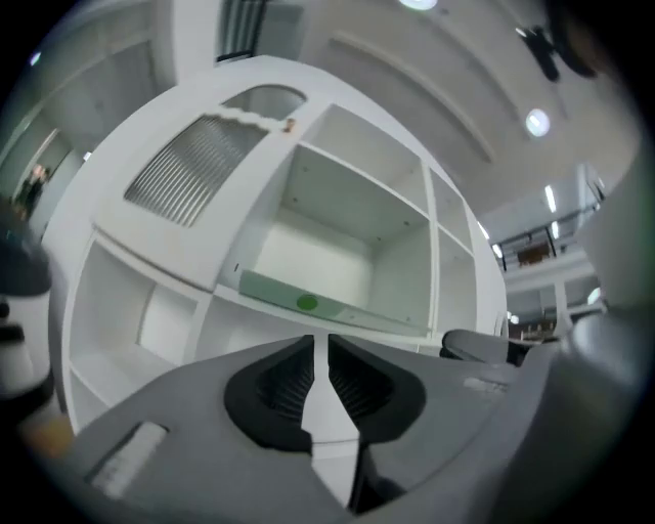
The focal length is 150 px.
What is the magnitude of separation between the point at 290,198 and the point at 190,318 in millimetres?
458

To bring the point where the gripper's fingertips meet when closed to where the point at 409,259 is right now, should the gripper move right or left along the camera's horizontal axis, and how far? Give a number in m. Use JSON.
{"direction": "right", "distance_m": 0.229}

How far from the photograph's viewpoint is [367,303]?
52.4cm

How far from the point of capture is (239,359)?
6.7 centimetres

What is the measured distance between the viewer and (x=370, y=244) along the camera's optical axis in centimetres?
58.2

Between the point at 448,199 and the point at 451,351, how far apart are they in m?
0.75

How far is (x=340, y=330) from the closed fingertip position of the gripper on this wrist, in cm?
11.4

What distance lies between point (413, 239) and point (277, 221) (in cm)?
42.8

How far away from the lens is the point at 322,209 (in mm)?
470

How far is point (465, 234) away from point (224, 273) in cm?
79.6

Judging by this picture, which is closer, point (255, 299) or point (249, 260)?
point (255, 299)

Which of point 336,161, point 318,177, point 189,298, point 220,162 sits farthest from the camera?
point 318,177

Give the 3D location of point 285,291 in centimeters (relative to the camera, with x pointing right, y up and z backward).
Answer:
(-4.9, -3.5, -17.5)

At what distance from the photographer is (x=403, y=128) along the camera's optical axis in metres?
1.20

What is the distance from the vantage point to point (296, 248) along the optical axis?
1.591 feet

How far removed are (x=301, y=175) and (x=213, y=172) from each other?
217 millimetres

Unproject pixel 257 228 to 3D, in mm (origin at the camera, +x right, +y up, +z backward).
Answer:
(-139, 65, -291)

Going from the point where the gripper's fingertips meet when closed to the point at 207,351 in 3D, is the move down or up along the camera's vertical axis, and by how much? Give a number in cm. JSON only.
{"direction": "down", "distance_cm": 9.0}

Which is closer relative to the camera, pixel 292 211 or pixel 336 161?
pixel 336 161

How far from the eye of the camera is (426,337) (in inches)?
10.81

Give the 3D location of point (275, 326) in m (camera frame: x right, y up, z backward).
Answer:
(-0.146, -0.189, -0.411)

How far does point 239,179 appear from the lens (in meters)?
0.20

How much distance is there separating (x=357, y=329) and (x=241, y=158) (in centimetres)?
34.5

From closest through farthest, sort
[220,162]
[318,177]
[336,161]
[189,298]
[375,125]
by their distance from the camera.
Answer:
[189,298], [220,162], [336,161], [318,177], [375,125]

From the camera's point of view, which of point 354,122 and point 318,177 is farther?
point 354,122

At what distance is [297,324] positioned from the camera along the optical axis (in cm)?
43.2

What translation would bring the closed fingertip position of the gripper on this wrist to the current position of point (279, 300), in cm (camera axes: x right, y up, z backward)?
(-6.6, 0.5, -7.3)
